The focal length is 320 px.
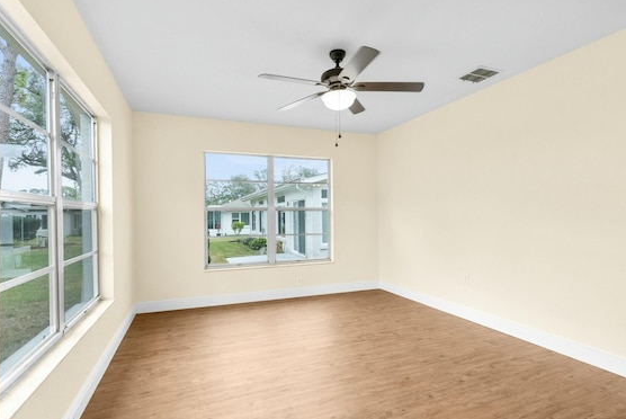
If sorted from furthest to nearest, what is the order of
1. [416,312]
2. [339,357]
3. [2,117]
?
1. [416,312]
2. [339,357]
3. [2,117]

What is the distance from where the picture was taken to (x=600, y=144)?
9.31ft

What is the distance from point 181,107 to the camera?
14.8 ft

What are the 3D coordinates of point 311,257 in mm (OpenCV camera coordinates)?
(-25, 860, 5772)

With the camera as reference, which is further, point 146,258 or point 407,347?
point 146,258

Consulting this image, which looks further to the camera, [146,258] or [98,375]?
[146,258]

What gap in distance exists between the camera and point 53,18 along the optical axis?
1980 mm

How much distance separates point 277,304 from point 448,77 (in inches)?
152

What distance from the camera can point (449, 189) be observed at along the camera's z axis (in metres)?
4.50

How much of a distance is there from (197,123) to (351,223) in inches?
120

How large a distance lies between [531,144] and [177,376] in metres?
4.15

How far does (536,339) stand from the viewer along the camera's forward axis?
331 cm

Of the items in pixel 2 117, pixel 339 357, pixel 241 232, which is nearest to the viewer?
pixel 2 117

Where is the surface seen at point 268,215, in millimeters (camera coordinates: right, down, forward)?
(-741, 109, 5453)

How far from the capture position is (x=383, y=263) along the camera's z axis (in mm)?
5922

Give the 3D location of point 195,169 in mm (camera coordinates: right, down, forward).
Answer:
(-1785, -603, 4989)

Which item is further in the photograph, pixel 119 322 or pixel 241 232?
pixel 241 232

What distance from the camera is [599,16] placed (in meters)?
2.50

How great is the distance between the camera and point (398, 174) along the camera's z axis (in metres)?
5.54

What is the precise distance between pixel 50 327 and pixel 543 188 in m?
4.35

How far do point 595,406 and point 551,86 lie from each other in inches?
111

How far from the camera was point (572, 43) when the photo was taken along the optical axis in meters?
2.88

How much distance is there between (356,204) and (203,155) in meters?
2.74
